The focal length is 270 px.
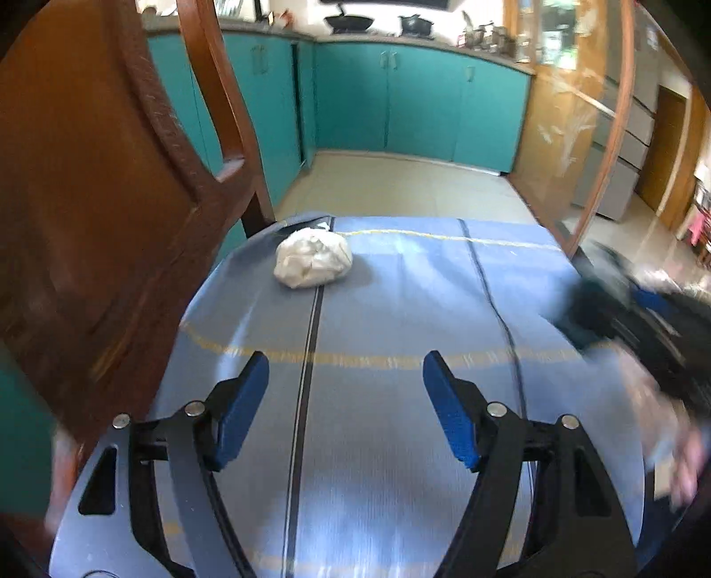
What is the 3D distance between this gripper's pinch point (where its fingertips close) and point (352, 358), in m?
0.07

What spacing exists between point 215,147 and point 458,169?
4.773 ft

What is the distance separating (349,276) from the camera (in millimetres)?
262

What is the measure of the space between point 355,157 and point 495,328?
1583 millimetres

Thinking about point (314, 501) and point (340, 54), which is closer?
point (314, 501)

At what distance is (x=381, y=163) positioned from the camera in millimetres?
1506

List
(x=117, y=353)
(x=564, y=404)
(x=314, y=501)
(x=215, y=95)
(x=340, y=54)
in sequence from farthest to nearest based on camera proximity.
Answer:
(x=340, y=54)
(x=215, y=95)
(x=564, y=404)
(x=314, y=501)
(x=117, y=353)

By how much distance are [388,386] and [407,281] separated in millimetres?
106

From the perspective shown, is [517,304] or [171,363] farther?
[517,304]

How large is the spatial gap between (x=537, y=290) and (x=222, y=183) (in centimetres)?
32.6

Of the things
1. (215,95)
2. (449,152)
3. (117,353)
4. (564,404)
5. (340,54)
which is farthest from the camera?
(449,152)

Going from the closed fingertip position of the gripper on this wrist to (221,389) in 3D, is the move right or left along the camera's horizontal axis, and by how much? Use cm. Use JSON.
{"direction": "left", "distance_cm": 4.2}

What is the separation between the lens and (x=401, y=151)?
5.006ft

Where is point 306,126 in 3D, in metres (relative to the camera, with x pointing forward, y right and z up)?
(1.252, -0.201, 0.835)

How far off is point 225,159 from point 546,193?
4.895ft

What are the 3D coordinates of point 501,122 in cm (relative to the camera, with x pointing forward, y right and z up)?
(123.9, 95.7, 99.2)

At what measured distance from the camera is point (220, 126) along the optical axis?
8.63 inches

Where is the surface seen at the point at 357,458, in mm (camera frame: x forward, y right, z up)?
(149, 8, -110)

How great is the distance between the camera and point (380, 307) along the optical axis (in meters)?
0.23

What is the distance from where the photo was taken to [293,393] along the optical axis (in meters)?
0.18

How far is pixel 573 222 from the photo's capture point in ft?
2.82

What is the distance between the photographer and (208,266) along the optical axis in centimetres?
19.0

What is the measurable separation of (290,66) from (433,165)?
1.03 m

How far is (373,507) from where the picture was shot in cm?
12.5

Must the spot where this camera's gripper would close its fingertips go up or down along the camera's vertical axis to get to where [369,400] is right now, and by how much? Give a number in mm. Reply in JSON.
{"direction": "down", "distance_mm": 45}

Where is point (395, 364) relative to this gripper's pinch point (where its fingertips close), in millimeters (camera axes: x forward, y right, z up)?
(66, 38, -24)

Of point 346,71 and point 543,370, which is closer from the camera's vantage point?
point 543,370
